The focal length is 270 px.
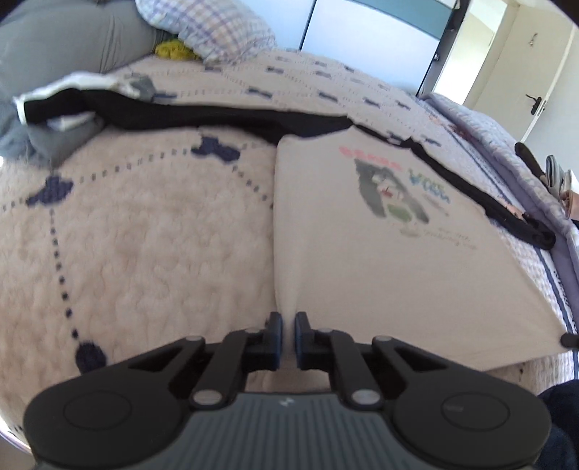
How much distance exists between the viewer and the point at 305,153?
0.32m

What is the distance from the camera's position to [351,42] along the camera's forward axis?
1.30 metres

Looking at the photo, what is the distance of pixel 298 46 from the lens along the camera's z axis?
1.36m

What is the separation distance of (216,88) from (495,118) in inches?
96.57

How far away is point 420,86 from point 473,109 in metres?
1.06

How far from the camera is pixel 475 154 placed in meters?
0.72

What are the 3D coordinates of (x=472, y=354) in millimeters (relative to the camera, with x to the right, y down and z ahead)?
(160, 86, 180)

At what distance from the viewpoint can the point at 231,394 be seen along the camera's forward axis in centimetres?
6.3

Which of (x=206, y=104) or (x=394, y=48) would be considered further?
(x=394, y=48)

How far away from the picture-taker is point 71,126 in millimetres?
224

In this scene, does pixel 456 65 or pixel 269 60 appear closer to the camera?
pixel 269 60

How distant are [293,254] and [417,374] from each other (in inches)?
5.89

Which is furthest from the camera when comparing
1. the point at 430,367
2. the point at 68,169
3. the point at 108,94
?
the point at 108,94

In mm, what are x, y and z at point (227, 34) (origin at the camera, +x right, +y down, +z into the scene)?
(-169, -634, 575)

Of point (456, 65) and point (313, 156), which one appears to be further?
point (456, 65)

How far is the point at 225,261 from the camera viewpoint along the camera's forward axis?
7.71 inches

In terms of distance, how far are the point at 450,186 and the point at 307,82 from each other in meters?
0.49

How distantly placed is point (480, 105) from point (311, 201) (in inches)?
108.51

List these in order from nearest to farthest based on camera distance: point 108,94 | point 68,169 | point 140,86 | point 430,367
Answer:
point 430,367
point 68,169
point 108,94
point 140,86

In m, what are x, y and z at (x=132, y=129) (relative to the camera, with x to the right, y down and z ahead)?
(-0.198, -0.161, 0.282)

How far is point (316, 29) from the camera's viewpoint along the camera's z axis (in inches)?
49.53

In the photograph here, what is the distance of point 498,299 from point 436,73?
6.278 feet

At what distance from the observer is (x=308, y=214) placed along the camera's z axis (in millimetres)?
244
